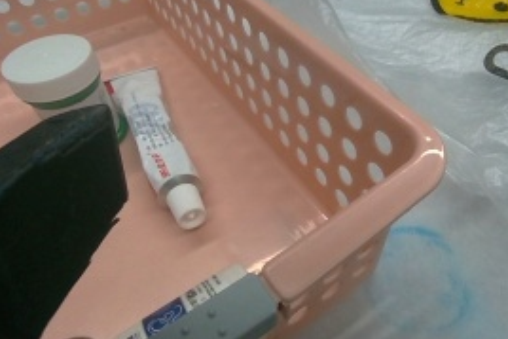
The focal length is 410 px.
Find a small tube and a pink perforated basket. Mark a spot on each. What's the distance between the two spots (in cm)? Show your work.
Small tube: at (169, 167), depth ≈ 19.4 cm
Pink perforated basket: at (317, 156), depth ≈ 18.2 cm
Gap across the image ≈ 7.0 cm
Depth gap = 19.4 - 18.2 = 1.2 cm
Distance = √(gap across the image² + depth gap²) = √(7.0² + 1.2²) = 7.1 cm
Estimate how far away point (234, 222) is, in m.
0.20
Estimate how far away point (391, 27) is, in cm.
30.7
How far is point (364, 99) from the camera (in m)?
0.14
